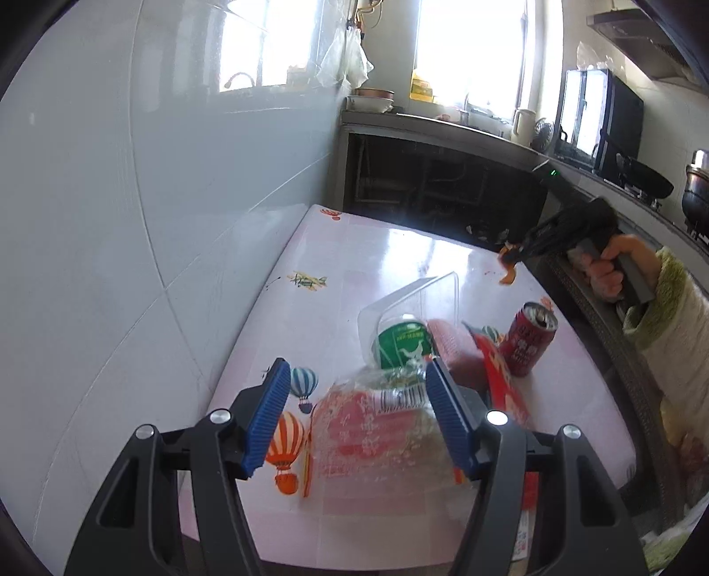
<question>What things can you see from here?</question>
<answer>I can see a table, plastic packets, a clear container, a green cylindrical item, a red can, a counter, a window, a black pan and a hand holding a black device.</answer>
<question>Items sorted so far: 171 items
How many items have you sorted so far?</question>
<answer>I have sorted 171 items so far.</answer>
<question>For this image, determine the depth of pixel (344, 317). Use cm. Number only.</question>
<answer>35.5</answer>
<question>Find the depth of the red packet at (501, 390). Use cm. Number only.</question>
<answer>21.5</answer>
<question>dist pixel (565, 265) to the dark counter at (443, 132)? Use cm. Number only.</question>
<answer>78.3</answer>
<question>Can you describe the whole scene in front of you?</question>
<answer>I'm in a kitchen, facing a pale pink table with printed balloons and a plane on it, next to a shiny white tiled wall. Packets, a clear plastic container and a can are gathered on the table, and a counter runs below a bright window behind it. On the right, a person's hand is holding a black gripper-like device.</answer>
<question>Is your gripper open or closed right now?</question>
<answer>My gripper is open, with its two fingers spread well apart.</answer>
